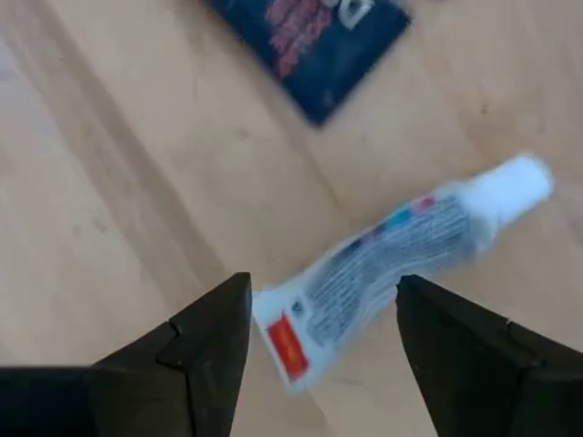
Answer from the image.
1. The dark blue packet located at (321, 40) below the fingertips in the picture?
no
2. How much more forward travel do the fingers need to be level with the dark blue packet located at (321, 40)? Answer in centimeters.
4.1 centimeters
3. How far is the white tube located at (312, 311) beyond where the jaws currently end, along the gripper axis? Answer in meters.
0.007 meters
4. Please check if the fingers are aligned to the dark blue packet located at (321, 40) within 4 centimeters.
no
